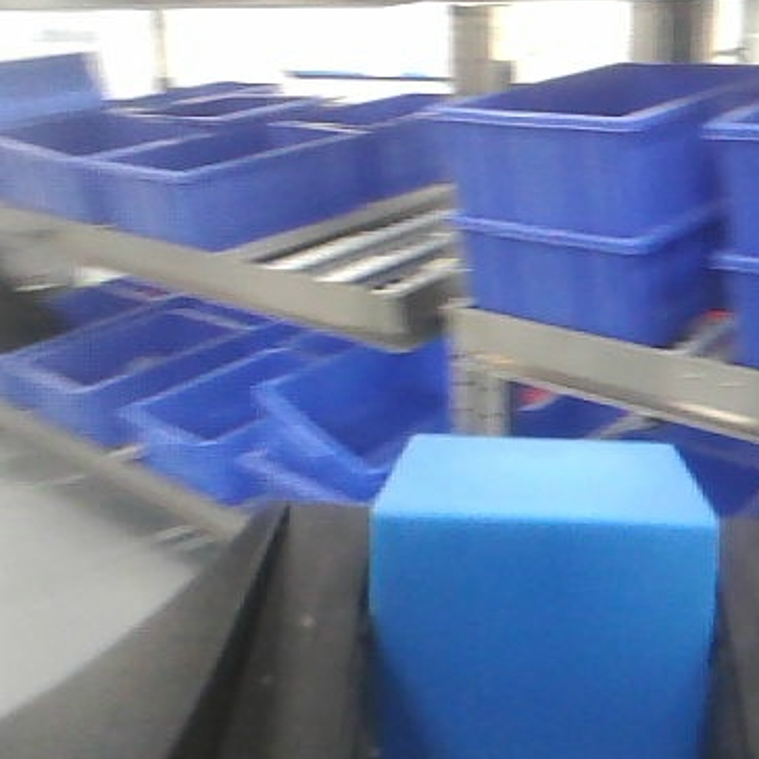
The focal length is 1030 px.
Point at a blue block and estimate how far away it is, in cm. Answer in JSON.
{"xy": [545, 639], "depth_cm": 9.8}
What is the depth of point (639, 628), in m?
0.098
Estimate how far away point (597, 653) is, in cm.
9.9
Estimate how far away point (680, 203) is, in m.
1.255
